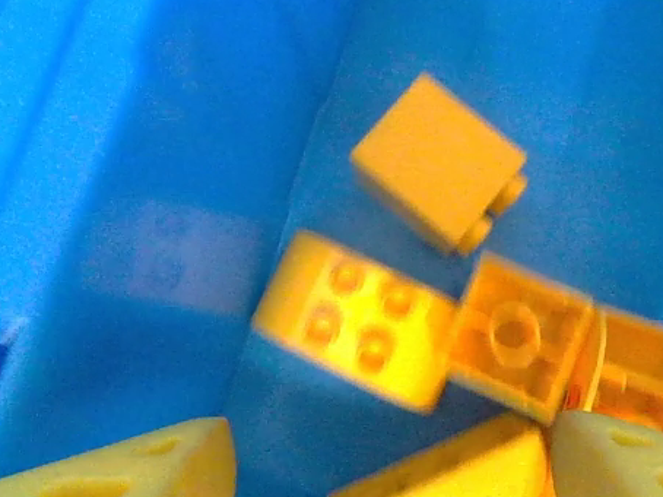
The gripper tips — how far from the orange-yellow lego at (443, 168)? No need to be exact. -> 3 in
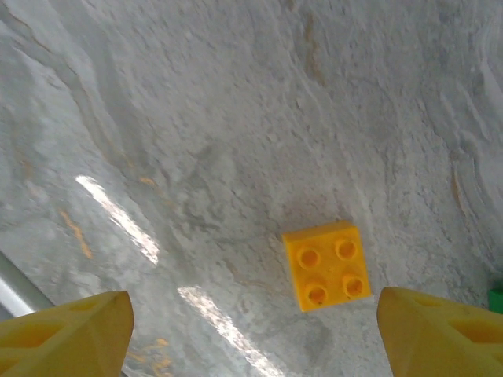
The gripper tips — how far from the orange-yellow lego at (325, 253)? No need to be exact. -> 2 in
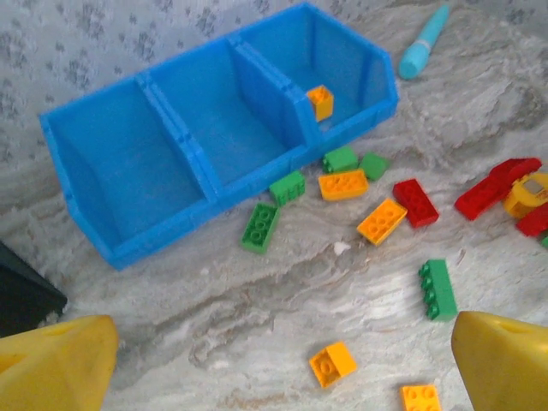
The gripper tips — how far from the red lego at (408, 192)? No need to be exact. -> 16 in
